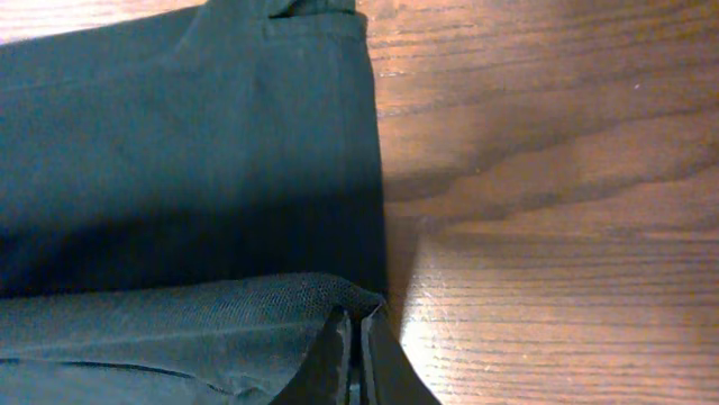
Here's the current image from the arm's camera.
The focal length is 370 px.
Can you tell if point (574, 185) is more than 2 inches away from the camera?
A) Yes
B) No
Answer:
A
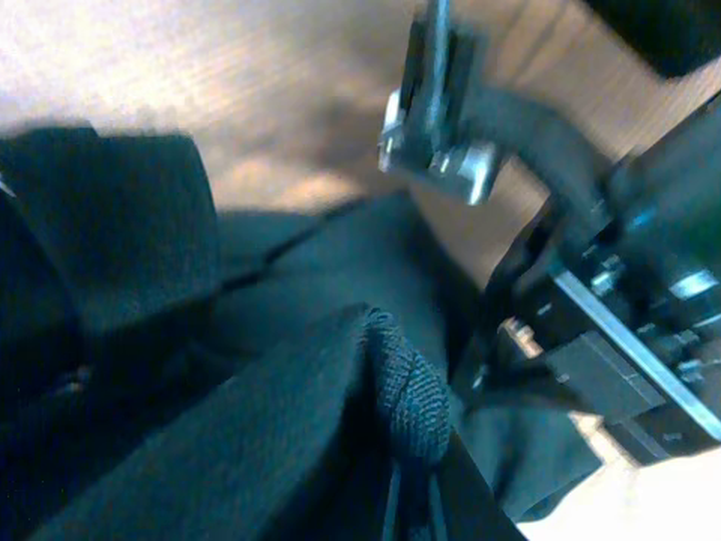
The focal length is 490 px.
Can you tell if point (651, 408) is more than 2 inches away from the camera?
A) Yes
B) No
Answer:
A
